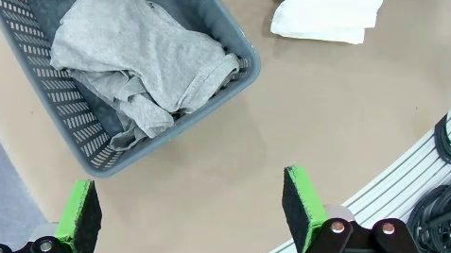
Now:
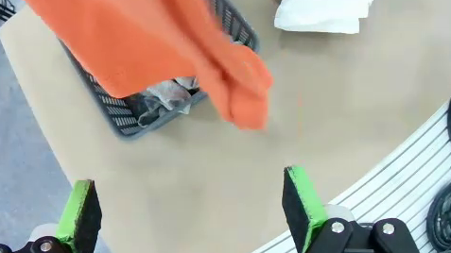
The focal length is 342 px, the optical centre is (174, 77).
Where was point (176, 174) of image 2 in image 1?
[153, 194]
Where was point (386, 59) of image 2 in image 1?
[387, 71]
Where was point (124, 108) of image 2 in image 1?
[93, 123]
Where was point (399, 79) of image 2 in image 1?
[398, 94]
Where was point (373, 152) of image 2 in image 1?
[366, 171]
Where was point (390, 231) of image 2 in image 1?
on the gripper
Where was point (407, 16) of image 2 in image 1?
[412, 24]
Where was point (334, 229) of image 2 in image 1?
on the gripper
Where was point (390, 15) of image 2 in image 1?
[394, 22]
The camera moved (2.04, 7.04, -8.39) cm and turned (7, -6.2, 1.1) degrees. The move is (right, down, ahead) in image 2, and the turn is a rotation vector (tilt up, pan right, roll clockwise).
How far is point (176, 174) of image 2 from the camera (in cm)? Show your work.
Same point in image 1: (153, 194)
Lens distortion: too large to triangulate
Estimated depth: about 53.5 cm
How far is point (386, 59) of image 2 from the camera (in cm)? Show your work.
Same point in image 1: (387, 71)
Lens distortion: too large to triangulate
Estimated depth: about 51.1 cm
